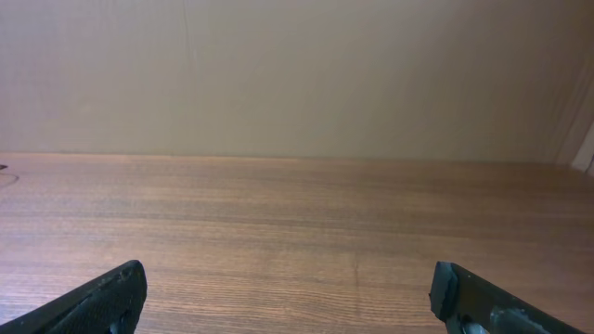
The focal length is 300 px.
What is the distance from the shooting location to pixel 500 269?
34.5 centimetres

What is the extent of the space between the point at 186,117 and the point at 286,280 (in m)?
0.414

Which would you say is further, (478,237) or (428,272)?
(478,237)

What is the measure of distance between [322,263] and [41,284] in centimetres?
31.2

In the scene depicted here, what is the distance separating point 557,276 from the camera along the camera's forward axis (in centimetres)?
33.5

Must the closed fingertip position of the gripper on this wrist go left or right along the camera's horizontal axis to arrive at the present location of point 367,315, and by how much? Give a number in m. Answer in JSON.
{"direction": "right", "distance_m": 0.071}

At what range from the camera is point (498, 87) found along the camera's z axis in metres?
0.548

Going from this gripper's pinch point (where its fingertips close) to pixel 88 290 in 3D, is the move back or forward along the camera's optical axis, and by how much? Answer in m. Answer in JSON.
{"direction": "back", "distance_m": 0.025}

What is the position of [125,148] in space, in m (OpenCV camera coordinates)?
(-0.365, -0.037, 0.648)

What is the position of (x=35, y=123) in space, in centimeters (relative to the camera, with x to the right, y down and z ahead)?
(-55.1, -9.0, 63.5)

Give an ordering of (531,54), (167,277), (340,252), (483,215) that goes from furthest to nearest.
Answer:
1. (531,54)
2. (483,215)
3. (340,252)
4. (167,277)

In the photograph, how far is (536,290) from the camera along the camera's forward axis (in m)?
0.318

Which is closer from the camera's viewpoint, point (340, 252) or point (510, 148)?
point (340, 252)

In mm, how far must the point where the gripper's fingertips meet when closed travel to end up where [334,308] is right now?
236

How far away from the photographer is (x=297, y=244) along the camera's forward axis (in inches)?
15.25

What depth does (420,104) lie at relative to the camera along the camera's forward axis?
57.0cm

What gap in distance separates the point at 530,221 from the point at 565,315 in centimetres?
17.1

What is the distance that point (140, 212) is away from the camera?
451 mm

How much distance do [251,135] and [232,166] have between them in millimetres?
75

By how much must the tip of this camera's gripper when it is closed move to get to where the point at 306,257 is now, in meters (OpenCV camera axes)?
(0.016, 0.076, 0.271)

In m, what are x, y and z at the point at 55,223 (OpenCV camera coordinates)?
(-0.343, 0.082, 0.427)

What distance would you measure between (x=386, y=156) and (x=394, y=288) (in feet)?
1.125

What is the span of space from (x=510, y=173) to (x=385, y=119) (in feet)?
0.833

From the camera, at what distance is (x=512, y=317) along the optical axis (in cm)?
6.4

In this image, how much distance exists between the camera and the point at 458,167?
23.04 inches

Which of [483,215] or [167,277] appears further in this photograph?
[483,215]

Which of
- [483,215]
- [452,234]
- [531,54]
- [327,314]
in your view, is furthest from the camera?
[531,54]
